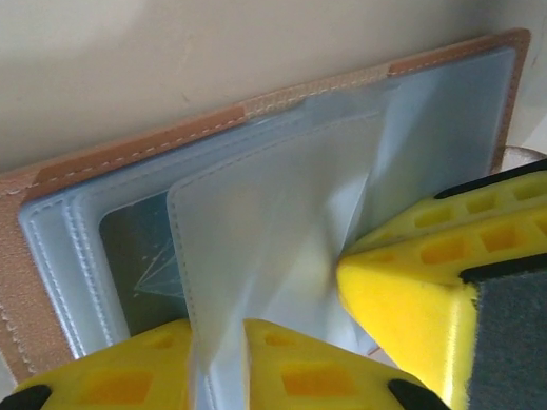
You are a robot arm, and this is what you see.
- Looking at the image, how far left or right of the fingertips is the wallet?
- left 0.1cm
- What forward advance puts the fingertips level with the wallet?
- 1.0cm
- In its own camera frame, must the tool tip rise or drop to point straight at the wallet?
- up
